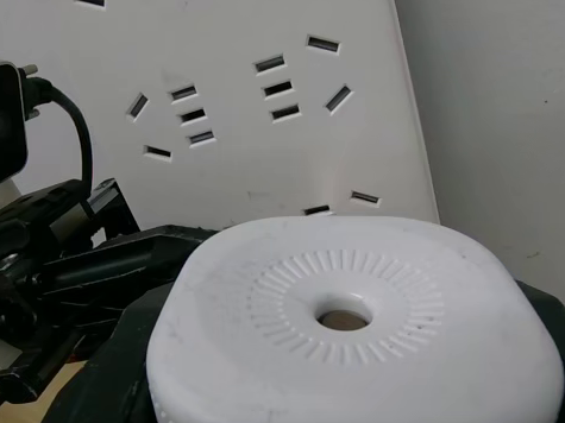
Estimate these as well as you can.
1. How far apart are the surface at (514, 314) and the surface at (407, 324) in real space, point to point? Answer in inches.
0.6 in
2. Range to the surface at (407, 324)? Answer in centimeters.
6.8 cm
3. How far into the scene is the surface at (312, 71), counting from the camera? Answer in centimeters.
13.4 cm
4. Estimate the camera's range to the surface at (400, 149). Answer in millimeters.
138 mm
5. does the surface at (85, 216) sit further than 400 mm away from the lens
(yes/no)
No
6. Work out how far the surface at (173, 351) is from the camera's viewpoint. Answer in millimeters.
61 mm
